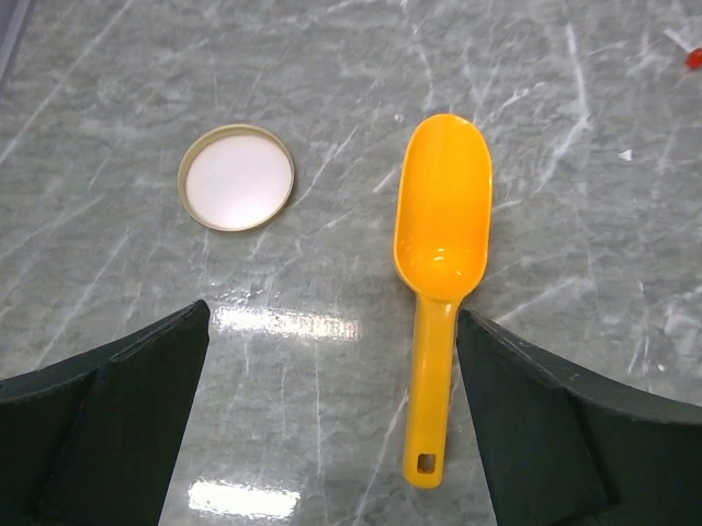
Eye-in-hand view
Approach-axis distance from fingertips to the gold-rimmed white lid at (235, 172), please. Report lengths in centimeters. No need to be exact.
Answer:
18 centimeters along the approach axis.
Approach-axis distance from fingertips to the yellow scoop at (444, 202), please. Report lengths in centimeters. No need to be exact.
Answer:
13 centimeters along the approach axis.
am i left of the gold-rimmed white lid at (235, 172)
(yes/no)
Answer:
no
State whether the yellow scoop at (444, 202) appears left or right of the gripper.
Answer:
Right.
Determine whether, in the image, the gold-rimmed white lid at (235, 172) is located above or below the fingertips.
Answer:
The gold-rimmed white lid at (235, 172) appears above the fingertips in the image.
